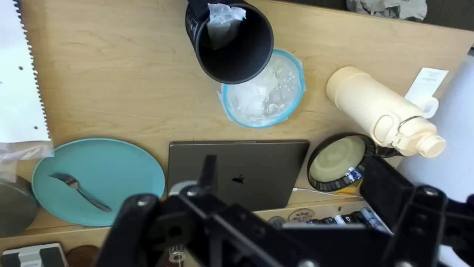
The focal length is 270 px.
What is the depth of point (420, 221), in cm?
9.0
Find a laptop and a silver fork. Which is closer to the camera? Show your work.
Laptop: pixel (259, 164), depth ≈ 70.5 cm
Silver fork: pixel (64, 177), depth ≈ 58.3 cm
Comparison: 58.3 < 70.5
Closer: silver fork
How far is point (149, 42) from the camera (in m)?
0.484
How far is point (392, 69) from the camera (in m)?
0.655
